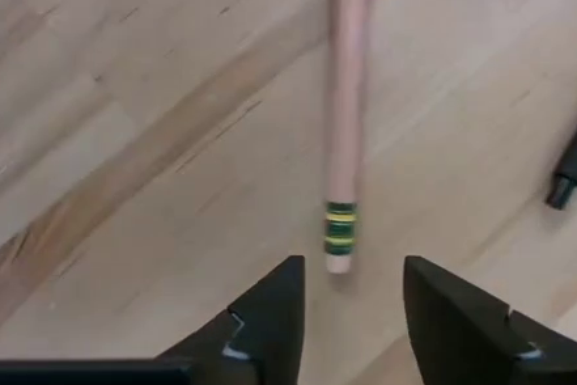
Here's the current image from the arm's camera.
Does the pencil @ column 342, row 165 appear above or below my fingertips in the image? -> above
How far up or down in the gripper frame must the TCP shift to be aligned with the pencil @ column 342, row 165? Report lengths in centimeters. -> 2.6 up
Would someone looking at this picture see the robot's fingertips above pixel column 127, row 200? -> no
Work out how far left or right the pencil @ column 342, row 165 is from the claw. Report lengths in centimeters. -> 0.5 left
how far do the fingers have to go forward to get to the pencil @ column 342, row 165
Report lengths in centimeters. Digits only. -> 1.5
